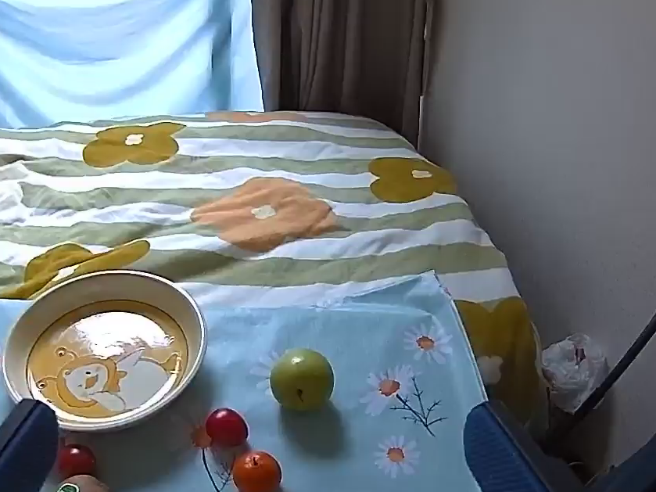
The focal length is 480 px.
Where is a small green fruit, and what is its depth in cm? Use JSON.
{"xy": [303, 377], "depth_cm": 38.9}
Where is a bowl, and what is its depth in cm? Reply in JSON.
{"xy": [108, 345], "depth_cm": 46.0}
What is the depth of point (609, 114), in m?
0.68
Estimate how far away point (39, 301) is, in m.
0.47
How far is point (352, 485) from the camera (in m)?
0.35
